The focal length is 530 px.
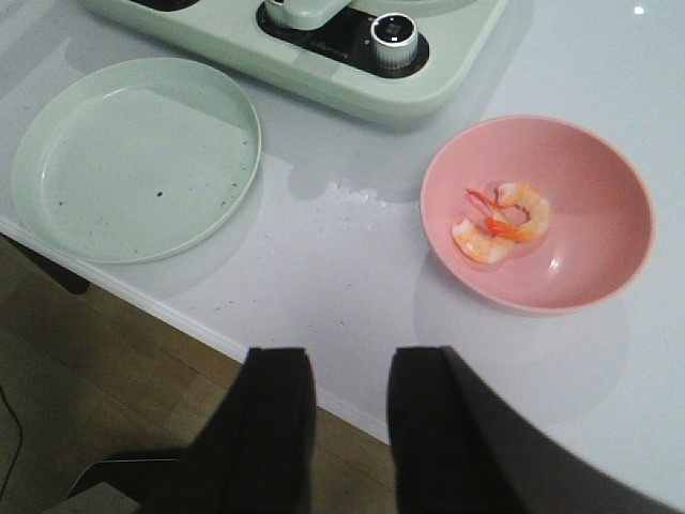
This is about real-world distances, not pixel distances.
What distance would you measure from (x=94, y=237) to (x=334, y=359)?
193mm

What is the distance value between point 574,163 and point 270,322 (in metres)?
0.224

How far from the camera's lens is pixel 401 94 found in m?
0.355

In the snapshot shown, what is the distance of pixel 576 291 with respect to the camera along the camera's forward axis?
317 millimetres

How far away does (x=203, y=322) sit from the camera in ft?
1.149

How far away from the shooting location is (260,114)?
0.428 meters

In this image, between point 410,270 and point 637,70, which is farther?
point 637,70

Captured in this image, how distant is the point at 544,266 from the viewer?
1.136 ft

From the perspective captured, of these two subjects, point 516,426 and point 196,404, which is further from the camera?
point 196,404

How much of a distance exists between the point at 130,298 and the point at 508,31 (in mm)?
374

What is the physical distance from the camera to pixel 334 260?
14.44 inches

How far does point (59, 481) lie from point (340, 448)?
56.2 cm

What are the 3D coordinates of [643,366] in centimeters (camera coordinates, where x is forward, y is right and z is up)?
(32.3, 18.5, -7.4)

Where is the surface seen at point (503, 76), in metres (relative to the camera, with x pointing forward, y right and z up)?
(0.434, 0.134, 0.137)

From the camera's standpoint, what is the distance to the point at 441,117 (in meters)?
0.418

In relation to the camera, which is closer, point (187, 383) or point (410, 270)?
point (410, 270)

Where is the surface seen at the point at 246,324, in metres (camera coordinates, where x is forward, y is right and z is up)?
(0.348, -0.061, -0.053)

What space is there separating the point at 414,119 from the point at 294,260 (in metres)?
0.130

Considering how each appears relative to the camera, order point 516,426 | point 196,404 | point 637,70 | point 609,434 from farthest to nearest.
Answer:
point 196,404, point 637,70, point 609,434, point 516,426

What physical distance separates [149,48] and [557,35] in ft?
1.159

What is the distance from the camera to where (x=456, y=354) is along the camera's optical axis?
0.106 m

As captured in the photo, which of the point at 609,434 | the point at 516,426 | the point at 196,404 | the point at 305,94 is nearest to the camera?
the point at 516,426

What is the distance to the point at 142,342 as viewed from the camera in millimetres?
1162
